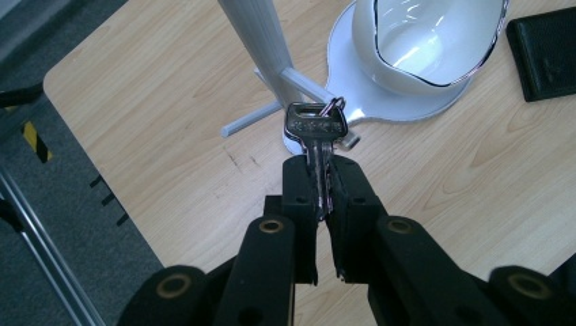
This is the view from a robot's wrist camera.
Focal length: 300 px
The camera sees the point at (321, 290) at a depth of 13 in.
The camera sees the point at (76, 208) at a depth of 43 in.
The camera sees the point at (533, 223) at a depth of 12 in.
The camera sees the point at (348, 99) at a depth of 13 in.
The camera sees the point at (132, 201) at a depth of 15 in.
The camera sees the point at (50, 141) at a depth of 45 in.
